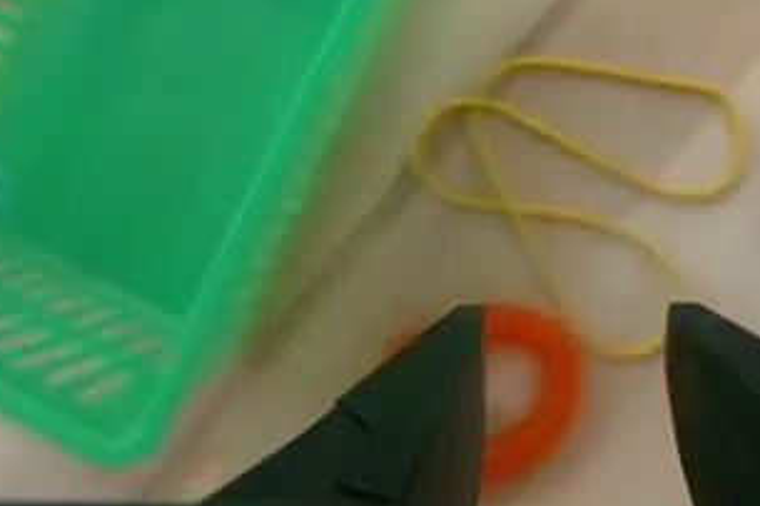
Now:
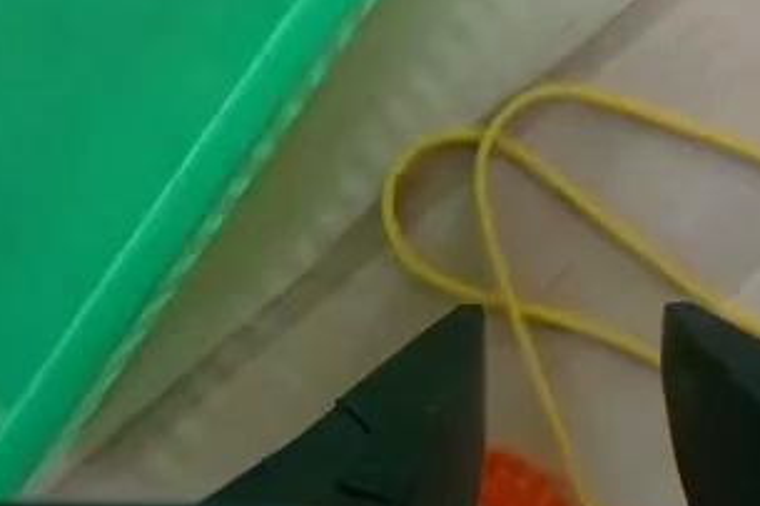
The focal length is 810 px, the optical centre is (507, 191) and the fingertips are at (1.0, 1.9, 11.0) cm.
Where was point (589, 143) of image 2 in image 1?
[547, 93]
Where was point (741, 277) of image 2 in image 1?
[662, 166]
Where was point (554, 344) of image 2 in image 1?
[545, 230]
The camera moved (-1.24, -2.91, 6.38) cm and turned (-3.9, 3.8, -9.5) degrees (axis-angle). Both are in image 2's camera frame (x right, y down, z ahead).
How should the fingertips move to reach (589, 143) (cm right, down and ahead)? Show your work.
Match in image 1: (547, 93)
Lens distortion: small
With the camera's turn undone = (547, 93) rotated by (3.9, -3.8, 9.5) degrees = (514, 41)
Parallax in y = 41 − 143 = -102 px
Pixels from centre = 41 − 191 = -150 px
Depth = (focal length × move down − pixels from centre × move ahead) / parallax = (810 × (-2.91) − (-150) × 6.38) / (-102) = (-2357.1 − (-957)) / (-102) = -1400.1 / (-102) = 13.7 cm
Right of the camera = (x − centre x) × depth / focal length = (589 − 507) × 13.7 / 810 = 1.4 cm
Down from the camera = (y − centre y) × depth / focal length = (143 − 191) × 13.7 / 810 = -0.8 cm
Offset = (right, down, depth) − fingertips = (1.4, -0.8, 13.7) − (1.0, 1.9, 11.0) = (0.4, -2.7, 2.7) cm
Would the fingertips close on that exact spot? no
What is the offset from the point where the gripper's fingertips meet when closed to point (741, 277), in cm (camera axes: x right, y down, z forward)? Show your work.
Match in image 1: (662, 166)
Lens distortion: small
With the camera's turn undone = (662, 166) rotated by (3.9, -3.8, 9.5) degrees = (614, 133)
Parallax in y = 133 − 277 = -144 px
Pixels from centre = 133 − 191 = -58 px
Depth = (focal length × move down − pixels from centre × move ahead) / parallax = (810 × (-2.91) − (-58) × 6.38) / (-144) = (-2357.1 − (-370.04)) / (-144) = -1987.06 / (-144) = 13.8 cm
Right of the camera = (x − centre x) × depth / focal length = (741 − 507) × 13.8 / 810 = 4.0 cm
Down from the camera = (y − centre y) × depth / focal length = (277 − 191) × 13.8 / 810 = 1.5 cm
Offset = (right, down, depth) − fingertips = (4.0, 1.5, 13.8) − (1.0, 1.9, 11.0) = (3.0, -0.4, 2.8) cm
Would the fingertips close on that exact spot? no
